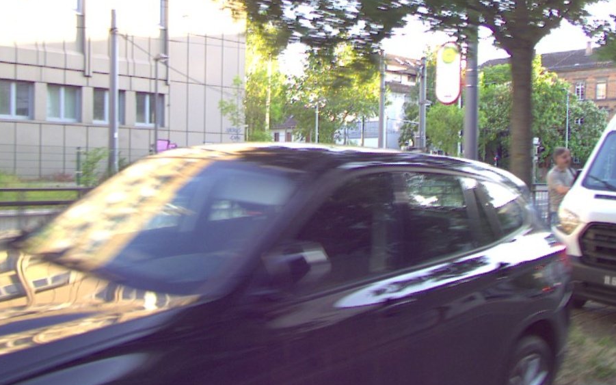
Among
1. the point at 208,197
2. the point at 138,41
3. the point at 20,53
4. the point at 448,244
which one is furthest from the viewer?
the point at 138,41

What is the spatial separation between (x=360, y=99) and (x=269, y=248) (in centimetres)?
6550

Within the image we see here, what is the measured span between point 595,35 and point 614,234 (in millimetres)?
1830

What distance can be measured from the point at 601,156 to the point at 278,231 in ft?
18.3

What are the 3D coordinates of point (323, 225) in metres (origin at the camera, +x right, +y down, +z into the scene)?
(0.06, 0.15, 3.27)

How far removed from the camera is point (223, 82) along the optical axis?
1345 inches

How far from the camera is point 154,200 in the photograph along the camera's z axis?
280 cm

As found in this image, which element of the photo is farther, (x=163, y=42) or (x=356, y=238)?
(x=163, y=42)

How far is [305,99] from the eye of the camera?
224 ft

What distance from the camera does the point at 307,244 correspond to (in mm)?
3480

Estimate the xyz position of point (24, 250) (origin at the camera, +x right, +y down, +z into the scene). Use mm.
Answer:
(-1269, 253, 2899)

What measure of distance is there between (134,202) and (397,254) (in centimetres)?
161

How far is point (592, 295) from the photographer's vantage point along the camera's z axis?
285 inches

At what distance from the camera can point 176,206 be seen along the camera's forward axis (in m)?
2.79

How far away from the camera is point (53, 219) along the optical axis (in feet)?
10.5

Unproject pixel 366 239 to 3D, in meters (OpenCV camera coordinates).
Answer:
(0.26, 0.21, 3.21)

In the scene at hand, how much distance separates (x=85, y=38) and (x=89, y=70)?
135cm

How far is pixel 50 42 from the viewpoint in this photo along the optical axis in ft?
89.3

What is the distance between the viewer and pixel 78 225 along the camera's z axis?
3229mm

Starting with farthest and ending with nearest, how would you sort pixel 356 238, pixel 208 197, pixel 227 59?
pixel 227 59
pixel 356 238
pixel 208 197

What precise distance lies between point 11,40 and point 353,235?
26477mm

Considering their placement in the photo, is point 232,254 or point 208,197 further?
point 232,254

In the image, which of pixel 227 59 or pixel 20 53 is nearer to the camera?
pixel 20 53
